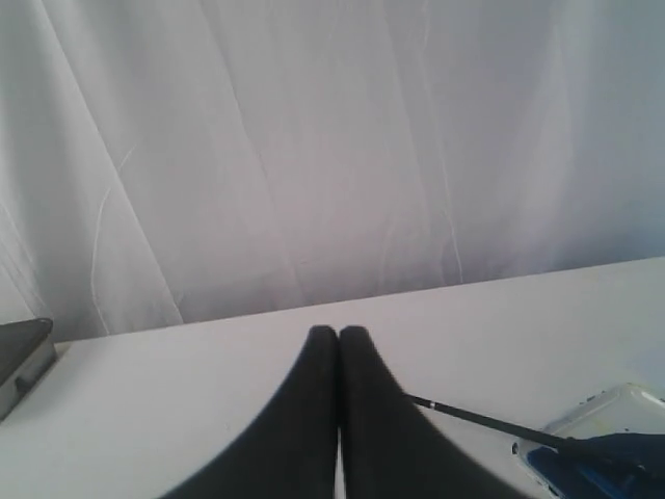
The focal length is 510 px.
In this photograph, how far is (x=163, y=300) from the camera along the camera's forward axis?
107.4 centimetres

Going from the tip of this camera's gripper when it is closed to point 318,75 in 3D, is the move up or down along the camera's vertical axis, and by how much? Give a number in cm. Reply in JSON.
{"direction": "up", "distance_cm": 28.9}

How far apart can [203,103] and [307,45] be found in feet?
0.691

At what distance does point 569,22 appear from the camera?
0.812 metres

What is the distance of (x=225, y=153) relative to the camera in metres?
0.940

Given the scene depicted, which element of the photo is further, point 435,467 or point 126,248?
point 126,248

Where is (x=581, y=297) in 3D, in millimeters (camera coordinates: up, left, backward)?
(-115, -401, -828)

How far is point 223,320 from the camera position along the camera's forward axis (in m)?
1.016

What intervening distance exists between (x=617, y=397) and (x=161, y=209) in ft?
2.640

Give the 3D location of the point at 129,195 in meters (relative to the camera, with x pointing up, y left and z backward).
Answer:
(0.058, 0.388, -0.986)

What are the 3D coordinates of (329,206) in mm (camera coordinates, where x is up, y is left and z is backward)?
(38, 3, -970)

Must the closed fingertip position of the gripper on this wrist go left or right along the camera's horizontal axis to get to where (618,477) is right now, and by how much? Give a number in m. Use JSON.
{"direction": "right", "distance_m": 0.288}

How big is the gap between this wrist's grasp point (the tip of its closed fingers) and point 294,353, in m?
0.755

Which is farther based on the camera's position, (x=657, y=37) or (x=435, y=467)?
(x=657, y=37)

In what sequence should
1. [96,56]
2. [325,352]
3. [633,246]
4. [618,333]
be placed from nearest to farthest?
[325,352] < [618,333] < [96,56] < [633,246]

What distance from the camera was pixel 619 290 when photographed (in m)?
0.829

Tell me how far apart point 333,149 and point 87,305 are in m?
0.628

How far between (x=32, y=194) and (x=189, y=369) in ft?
1.538

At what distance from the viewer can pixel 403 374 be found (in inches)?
29.18

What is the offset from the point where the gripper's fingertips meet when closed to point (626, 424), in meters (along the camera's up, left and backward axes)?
(-0.191, -0.328, -0.460)

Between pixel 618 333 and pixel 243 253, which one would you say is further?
pixel 243 253

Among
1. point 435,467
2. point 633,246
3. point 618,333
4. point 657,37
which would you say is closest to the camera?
point 435,467

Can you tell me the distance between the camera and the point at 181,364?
89.6 centimetres

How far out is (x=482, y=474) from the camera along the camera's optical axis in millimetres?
64

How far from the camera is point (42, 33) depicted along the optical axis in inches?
34.48

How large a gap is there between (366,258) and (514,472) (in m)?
0.513

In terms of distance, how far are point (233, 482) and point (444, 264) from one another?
972mm
